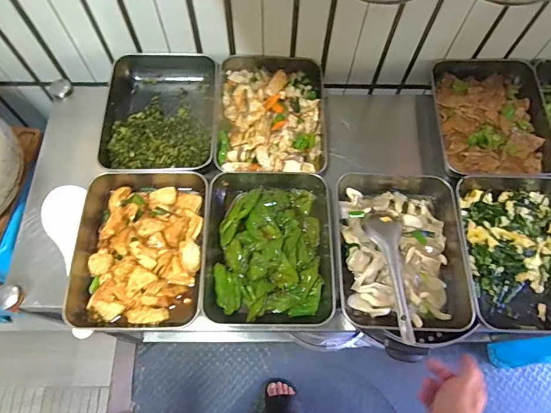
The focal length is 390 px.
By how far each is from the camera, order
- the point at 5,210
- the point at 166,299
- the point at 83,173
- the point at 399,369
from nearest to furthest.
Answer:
the point at 166,299
the point at 83,173
the point at 5,210
the point at 399,369

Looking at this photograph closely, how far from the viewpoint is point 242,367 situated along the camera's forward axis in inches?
50.25

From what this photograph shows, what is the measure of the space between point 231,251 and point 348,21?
1.374ft

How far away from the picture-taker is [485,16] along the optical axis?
2.182 feet

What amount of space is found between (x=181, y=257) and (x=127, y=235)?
101mm

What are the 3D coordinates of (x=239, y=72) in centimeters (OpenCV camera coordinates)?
(-7.1, -26.4, 77.6)

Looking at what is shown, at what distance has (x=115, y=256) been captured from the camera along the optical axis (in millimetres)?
620

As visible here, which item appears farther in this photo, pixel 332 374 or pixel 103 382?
pixel 332 374

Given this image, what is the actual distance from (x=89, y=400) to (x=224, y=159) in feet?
2.646

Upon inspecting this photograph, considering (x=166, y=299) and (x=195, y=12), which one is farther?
(x=195, y=12)

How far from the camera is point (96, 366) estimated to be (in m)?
1.047

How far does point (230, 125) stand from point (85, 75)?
36.5 cm

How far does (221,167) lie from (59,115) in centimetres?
34.1

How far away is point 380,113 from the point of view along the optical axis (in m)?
0.782

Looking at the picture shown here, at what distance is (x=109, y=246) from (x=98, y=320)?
11.6 cm

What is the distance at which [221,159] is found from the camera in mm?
679

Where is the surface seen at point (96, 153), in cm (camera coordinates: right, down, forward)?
(-31.4, -9.2, 68.3)

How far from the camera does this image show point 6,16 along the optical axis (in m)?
0.694

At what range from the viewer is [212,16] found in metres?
0.685

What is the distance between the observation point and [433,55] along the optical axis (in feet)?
2.389

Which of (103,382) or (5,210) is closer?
(5,210)

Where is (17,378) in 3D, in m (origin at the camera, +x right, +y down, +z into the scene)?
(-0.703, 0.470, 1.046)

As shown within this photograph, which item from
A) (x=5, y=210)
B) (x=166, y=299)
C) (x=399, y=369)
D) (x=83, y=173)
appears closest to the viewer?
(x=166, y=299)
